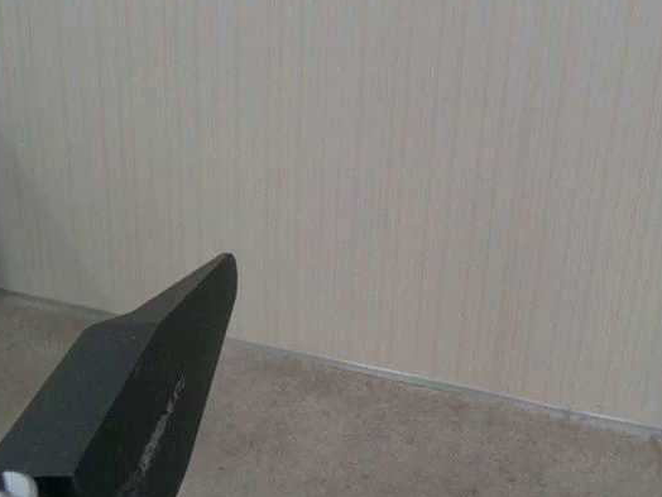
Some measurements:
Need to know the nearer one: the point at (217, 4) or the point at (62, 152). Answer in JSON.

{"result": "point at (217, 4)"}

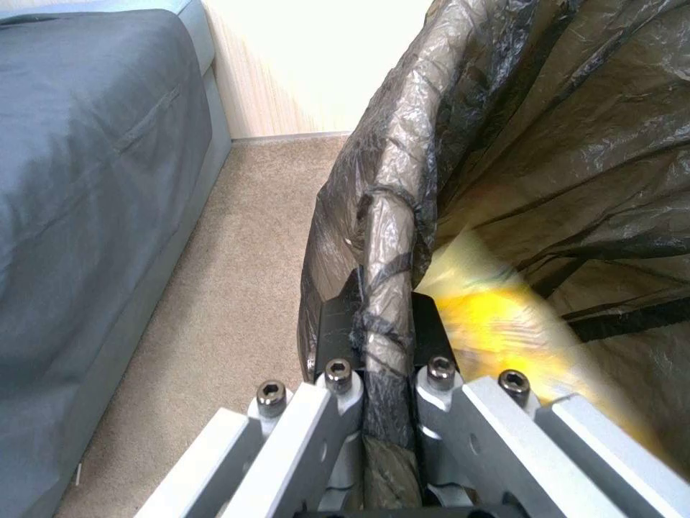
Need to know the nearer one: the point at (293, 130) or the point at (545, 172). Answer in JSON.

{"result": "point at (545, 172)"}

